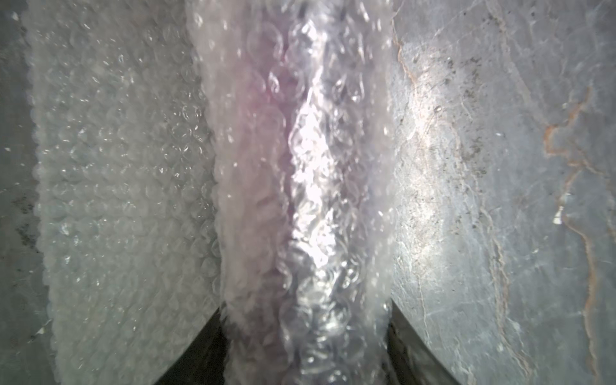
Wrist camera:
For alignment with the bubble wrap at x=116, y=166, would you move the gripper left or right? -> Left
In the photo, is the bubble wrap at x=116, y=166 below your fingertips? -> No
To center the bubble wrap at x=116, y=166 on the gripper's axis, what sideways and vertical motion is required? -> Left: 106 millimetres, up: 42 millimetres
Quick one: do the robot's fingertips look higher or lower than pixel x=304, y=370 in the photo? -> Higher
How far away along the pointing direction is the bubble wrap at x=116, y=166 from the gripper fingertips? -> Approximately 49 millimetres
